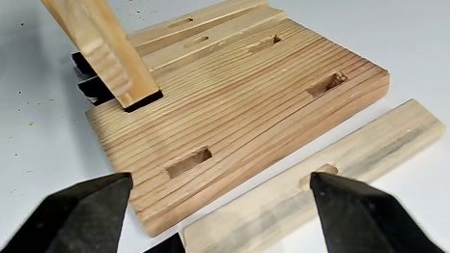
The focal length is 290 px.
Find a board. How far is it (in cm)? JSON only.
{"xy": [248, 102], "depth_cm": 22.8}
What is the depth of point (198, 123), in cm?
22.0
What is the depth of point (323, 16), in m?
0.326
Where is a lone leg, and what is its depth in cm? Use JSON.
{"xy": [269, 219], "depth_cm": 17.3}
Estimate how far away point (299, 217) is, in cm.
17.3
